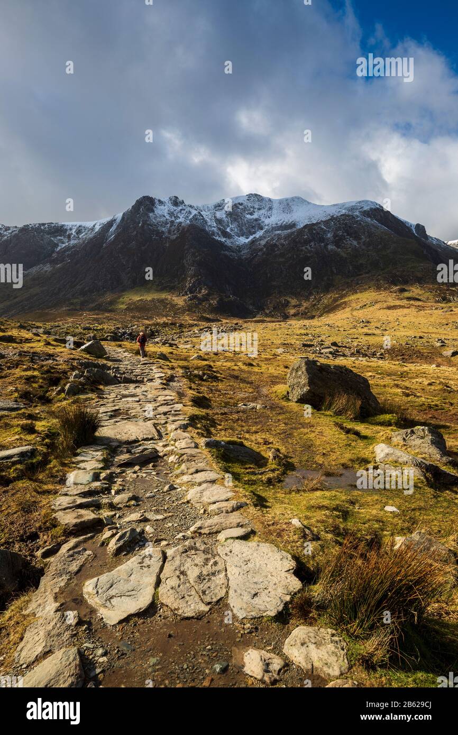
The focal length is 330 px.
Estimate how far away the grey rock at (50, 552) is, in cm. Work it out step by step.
Opposite edges: (36, 556), (61, 544)
Physical span ≈ 37.8 cm
Apparent span = √((61 − 36)² + (556 − 544)²) = 28 px
Depth = focal length × physical span ÷ apparent span = 330 × 37.8 ÷ 28 = 445.5 cm
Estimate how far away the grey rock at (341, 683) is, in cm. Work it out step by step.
Opposite edges: (326, 685), (357, 684)
Physical span ≈ 25.7 cm
Apparent span = √((357 − 326)² + (685 − 684)²) = 31 px
Depth = focal length × physical span ÷ apparent span = 330 × 25.7 ÷ 31 = 273.6 cm
